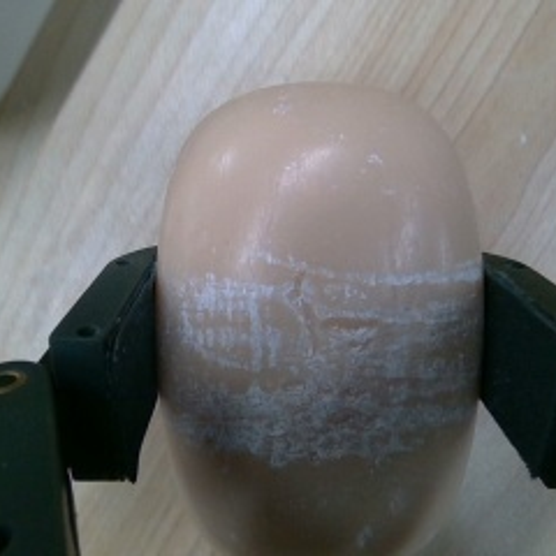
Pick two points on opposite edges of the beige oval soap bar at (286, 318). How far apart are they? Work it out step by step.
Physical span ~ 4.8 cm
Opposite edges: (158, 318), (480, 318)
Span in pixels = 480 - 158 = 322 px
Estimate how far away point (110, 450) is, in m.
0.067
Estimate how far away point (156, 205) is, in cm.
12.3
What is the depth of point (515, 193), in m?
0.118
